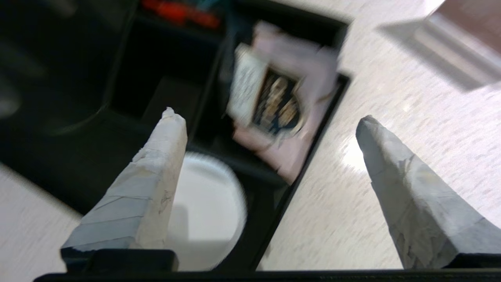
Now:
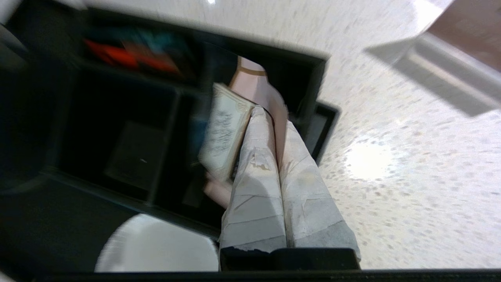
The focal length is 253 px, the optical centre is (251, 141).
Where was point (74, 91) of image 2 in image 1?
[126, 40]
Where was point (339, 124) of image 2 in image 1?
[349, 91]
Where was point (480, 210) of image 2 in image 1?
[464, 170]
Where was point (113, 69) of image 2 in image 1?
[161, 23]
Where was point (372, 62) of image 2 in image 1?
[383, 38]
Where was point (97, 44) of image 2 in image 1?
[150, 0]
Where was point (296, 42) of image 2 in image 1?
hidden
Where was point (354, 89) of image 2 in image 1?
[365, 61]
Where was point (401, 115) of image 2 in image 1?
[404, 86]
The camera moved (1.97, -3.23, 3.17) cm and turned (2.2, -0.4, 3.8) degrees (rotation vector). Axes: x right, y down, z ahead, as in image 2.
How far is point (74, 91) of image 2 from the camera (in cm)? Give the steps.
In image 1: (126, 40)
Lens distortion: small
Without the rotation = (126, 40) rotated by (-2.2, 0.4, -3.8) degrees = (124, 60)
Shift in x = 124 - 74 = 50 px
Pixels from centre = 124 - 251 = -127 px
Depth = (focal length * move right - pixels from centre * move ahead) / shift = (253 * 1.97 - (-127) * 3.17) / 50 = (498.41 - (-402.59)) / 50 = 901 / 50 = 18.0 cm
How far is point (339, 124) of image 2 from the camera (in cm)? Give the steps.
In image 1: (349, 91)
Lens distortion: small
Without the rotation = (349, 91) rotated by (-2.2, 0.4, -3.8) degrees = (347, 95)
Shift in y = 95 - 124 = -29 px
Pixels from centre = 95 - 141 = -46 px
Depth = (focal length * move down - pixels from centre * move ahead) / shift = (253 * (-3.23) - (-46) * 3.17) / (-29) = (-817.19 - (-145.82)) / (-29) = -671.37 / (-29) = 23.2 cm
